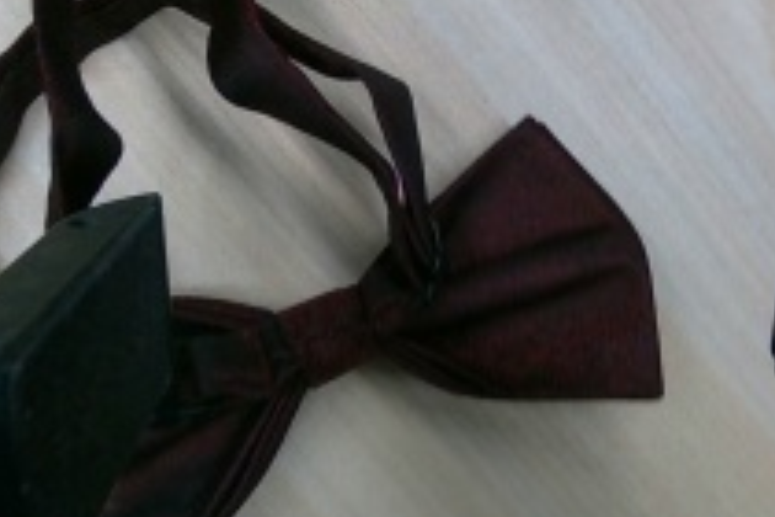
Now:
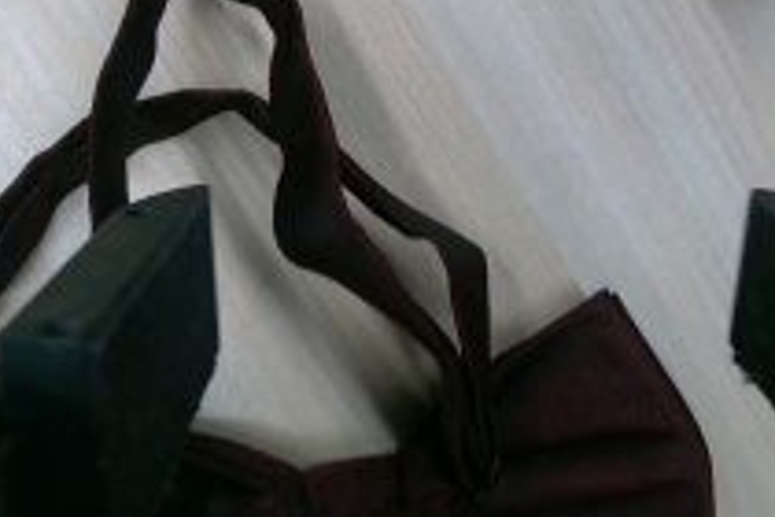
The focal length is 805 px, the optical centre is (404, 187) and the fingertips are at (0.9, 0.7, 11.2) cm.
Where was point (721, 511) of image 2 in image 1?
[657, 289]
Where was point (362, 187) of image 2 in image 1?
[285, 37]
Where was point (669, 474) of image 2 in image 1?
[607, 261]
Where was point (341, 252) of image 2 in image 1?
[274, 89]
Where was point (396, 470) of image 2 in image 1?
[358, 295]
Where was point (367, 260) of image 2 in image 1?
[300, 96]
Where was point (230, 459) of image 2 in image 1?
[209, 310]
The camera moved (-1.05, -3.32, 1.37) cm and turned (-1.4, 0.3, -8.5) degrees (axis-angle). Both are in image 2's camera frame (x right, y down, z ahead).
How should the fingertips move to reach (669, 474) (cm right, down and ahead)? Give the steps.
Match in image 1: (607, 261)
Lens distortion: small
With the camera's turn undone = (607, 261) rotated by (1.4, -0.3, 8.5) degrees = (590, 270)
Disparity in y = 270 - 474 = -204 px
Pixels from centre = 270 - 187 = 83 px
Depth = (focal length * move down - pixels from centre * move ahead) / disparity = (805 * (-3.32) - 83 * 1.37) / (-204) = (-2672.6 - 113.71) / (-204) = -2786.31 / (-204) = 13.7 cm
Right of the camera = (x - centre x) * depth / focal length = (669 - 404) * 13.7 / 805 = 4.5 cm
Down from the camera = (y - centre y) * depth / focal length = (474 - 187) * 13.7 / 805 = 4.9 cm
Offset = (right, down, depth) - fingertips = (4.5, 4.9, 13.7) - (0.9, 0.7, 11.2) = (3.6, 4.2, 2.5) cm
Would the fingertips close on that exact spot? no
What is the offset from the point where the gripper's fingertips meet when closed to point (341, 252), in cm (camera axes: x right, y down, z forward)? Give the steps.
Match in image 1: (274, 89)
Lens distortion: small
With the camera's turn undone = (274, 89) rotated by (1.4, -0.3, 8.5) degrees = (287, 50)
Disparity in y = 50 - 252 = -202 px
Pixels from centre = 50 - 187 = -137 px
Depth = (focal length * move down - pixels from centre * move ahead) / disparity = (805 * (-3.32) - (-137) * 1.37) / (-202) = (-2672.6 - (-187.69)) / (-202) = -2484.91 / (-202) = 12.3 cm
Right of the camera = (x - centre x) * depth / focal length = (341 - 404) * 12.3 / 805 = -1.0 cm
Down from the camera = (y - centre y) * depth / focal length = (252 - 187) * 12.3 / 805 = 1.0 cm
Offset = (right, down, depth) - fingertips = (-1.0, 1.0, 12.3) - (0.9, 0.7, 11.2) = (-1.9, 0.3, 1.1) cm
Would the fingertips close on that exact spot? maybe
